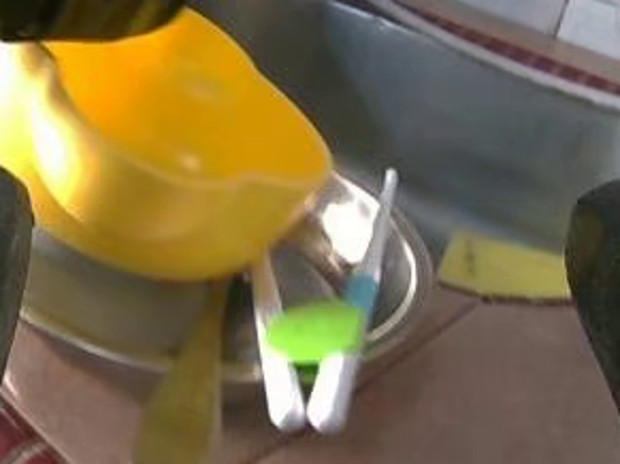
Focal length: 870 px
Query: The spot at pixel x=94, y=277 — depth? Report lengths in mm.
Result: 223 millimetres
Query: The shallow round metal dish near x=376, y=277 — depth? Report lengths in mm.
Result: 244 millimetres
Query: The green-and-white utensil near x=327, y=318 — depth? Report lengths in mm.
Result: 212 millimetres
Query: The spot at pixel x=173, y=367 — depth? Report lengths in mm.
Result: 207 millimetres
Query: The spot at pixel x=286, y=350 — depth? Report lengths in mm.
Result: 201 millimetres
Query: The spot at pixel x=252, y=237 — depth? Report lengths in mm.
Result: 216 millimetres
